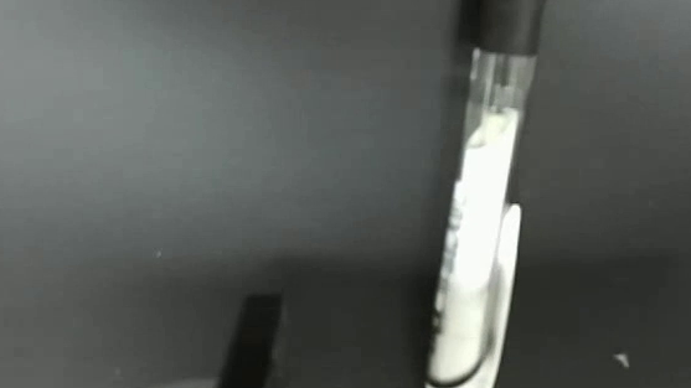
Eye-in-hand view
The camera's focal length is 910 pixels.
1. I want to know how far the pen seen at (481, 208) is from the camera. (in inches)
7
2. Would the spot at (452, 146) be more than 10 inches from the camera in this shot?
no
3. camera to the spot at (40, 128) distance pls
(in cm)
17
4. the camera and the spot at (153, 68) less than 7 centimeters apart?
no
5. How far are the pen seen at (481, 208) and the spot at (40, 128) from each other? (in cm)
8
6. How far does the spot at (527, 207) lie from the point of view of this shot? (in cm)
17
